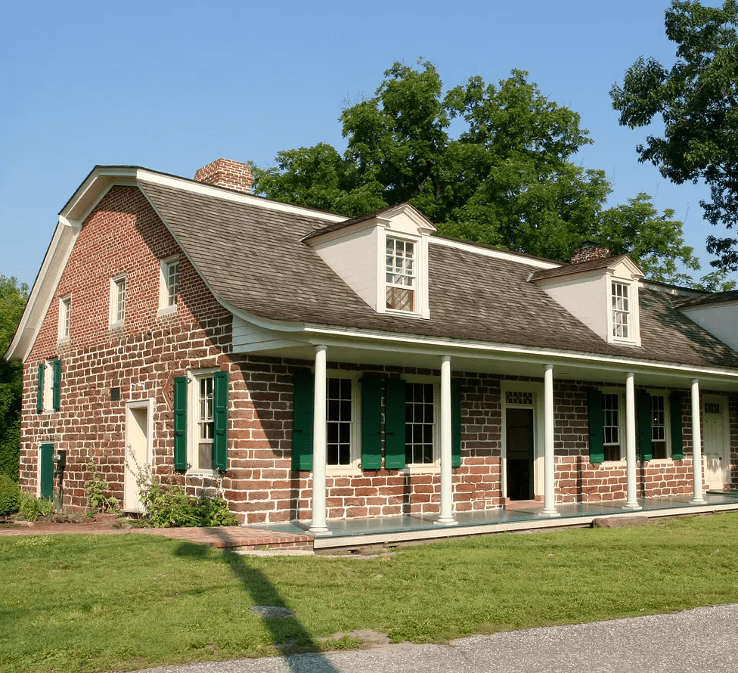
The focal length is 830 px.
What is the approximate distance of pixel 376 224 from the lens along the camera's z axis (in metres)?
13.6

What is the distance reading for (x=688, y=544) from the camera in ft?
39.4

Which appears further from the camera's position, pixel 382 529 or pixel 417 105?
pixel 417 105

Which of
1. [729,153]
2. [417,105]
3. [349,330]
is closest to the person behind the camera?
[349,330]

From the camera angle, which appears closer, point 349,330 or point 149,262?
point 349,330

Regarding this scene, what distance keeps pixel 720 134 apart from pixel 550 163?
49.6 ft

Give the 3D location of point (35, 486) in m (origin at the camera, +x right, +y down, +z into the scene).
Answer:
(-7.20, 3.24, 18.03)

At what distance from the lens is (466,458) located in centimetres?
1527

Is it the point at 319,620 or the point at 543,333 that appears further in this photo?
the point at 543,333

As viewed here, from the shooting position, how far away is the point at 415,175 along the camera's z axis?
1398 inches

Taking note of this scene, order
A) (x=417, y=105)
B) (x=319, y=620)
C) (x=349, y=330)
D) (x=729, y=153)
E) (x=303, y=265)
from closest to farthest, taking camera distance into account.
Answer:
1. (x=319, y=620)
2. (x=349, y=330)
3. (x=303, y=265)
4. (x=729, y=153)
5. (x=417, y=105)

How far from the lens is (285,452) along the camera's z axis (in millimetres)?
12609

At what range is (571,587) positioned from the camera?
855cm

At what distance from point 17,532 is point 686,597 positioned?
361 inches

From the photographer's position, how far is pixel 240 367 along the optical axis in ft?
40.5

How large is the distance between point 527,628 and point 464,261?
12.1 m

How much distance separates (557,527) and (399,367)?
3776mm

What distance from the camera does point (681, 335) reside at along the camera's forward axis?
67.9 ft

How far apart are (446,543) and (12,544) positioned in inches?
227

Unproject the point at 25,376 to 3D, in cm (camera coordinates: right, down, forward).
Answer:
(-801, 94, 1945)

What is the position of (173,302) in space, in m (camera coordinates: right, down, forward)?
(-3.38, -0.58, 14.45)

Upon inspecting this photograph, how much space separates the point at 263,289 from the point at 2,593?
6.19m

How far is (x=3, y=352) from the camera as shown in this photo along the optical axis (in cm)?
3014
